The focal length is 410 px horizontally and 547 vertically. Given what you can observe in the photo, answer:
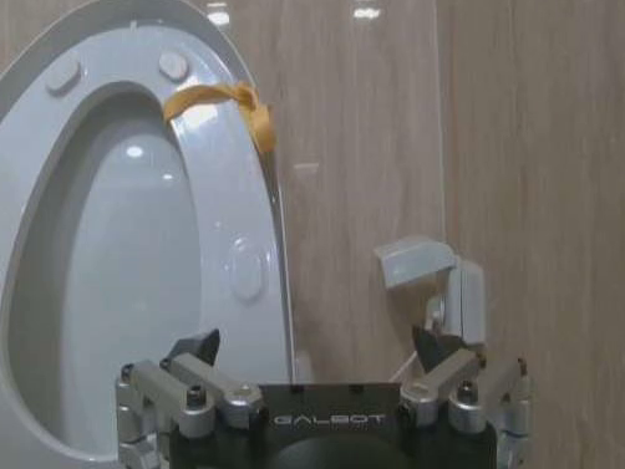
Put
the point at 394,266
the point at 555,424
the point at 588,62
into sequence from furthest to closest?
the point at 394,266, the point at 555,424, the point at 588,62

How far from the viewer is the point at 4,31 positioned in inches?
28.31

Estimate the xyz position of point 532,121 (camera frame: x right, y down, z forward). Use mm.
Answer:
(261, -101, 482)

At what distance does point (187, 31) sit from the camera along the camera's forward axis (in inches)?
19.28

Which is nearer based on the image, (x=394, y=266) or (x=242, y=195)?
(x=242, y=195)

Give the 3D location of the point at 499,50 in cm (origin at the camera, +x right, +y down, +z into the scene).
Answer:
(25.6, -18.9, 55.1)

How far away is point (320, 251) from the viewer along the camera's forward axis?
0.704 meters

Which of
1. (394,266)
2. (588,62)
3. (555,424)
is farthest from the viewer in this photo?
(394,266)

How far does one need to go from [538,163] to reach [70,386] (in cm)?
56.4

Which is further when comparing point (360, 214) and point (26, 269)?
point (360, 214)

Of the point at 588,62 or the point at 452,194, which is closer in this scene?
the point at 588,62

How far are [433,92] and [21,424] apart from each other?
0.671 meters

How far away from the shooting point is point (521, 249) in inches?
20.29

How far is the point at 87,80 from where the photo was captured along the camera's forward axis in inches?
17.87

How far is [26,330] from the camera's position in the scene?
1.394 ft

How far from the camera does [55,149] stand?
0.440 metres

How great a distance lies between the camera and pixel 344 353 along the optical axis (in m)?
0.695

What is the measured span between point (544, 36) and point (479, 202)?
21.3 cm

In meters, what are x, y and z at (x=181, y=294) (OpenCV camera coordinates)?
(-0.148, 0.050, 0.454)

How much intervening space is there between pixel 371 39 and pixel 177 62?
1.274ft

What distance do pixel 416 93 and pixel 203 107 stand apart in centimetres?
41.4

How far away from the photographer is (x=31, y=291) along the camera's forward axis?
17.01 inches

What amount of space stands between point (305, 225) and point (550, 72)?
15.67 inches
